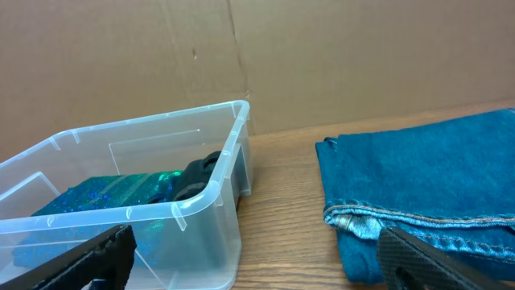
When the container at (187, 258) and the garment at (421, 180) are compared by distance to the fingertips, the closer is the container.
